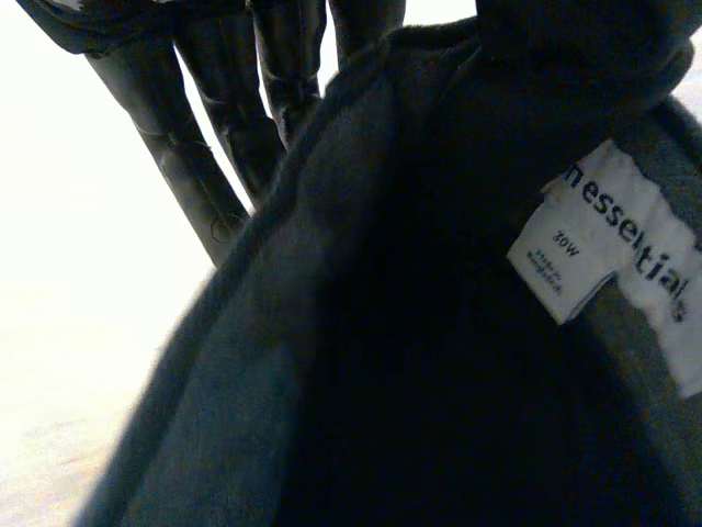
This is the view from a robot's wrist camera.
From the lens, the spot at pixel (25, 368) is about 50.5 centimeters away.
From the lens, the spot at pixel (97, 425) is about 50.0 centimeters away.
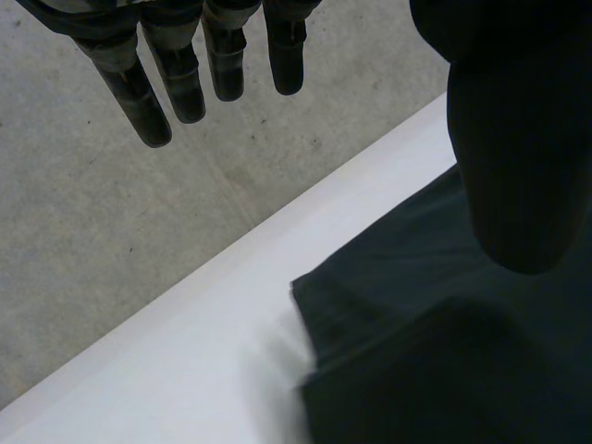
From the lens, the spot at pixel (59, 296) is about 59.2 centimeters away.
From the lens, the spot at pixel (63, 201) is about 59.0 centimeters away.
